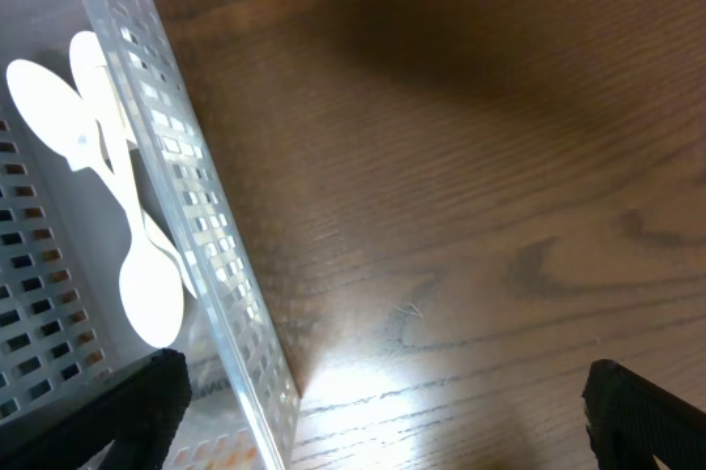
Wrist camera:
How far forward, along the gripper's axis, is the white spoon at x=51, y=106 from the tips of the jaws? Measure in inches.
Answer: 7
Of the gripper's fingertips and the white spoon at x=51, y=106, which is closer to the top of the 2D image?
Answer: The white spoon at x=51, y=106.
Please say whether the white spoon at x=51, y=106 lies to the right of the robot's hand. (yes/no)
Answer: No.
